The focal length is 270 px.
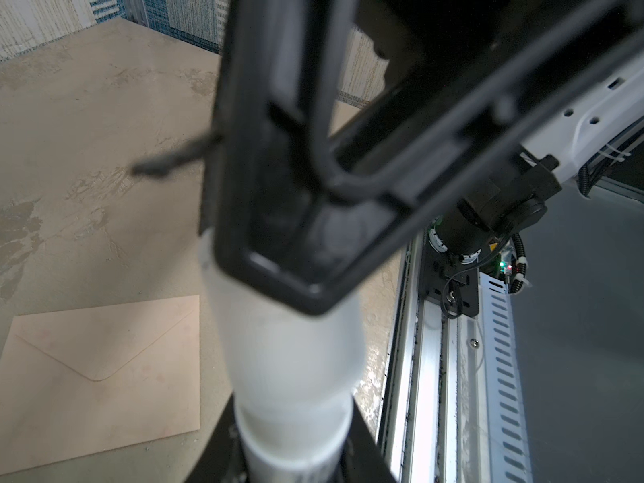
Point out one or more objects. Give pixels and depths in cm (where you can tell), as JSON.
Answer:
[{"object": "white tube", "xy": [289, 367]}, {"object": "envelope", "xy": [89, 376], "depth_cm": 21.5}]

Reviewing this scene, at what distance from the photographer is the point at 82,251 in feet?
0.879

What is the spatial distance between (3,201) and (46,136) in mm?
115

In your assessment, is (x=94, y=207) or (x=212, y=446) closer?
(x=212, y=446)

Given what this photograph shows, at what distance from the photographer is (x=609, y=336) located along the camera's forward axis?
0.387 m

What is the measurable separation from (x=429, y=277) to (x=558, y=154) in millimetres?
168

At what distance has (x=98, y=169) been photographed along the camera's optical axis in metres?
0.327

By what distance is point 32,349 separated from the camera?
0.700 ft

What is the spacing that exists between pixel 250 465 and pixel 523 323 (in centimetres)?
40.3

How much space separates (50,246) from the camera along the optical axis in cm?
26.2

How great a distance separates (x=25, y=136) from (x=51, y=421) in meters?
0.357

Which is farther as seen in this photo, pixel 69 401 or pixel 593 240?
pixel 593 240

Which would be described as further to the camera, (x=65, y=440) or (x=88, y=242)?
(x=88, y=242)

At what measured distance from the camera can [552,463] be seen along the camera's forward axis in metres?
0.286

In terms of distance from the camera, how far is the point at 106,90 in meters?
0.412

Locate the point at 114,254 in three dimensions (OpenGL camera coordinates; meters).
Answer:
(-0.230, -0.013, -0.277)

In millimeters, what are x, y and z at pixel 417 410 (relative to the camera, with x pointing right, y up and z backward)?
(90, -153, -280)

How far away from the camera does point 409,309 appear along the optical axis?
33.8cm
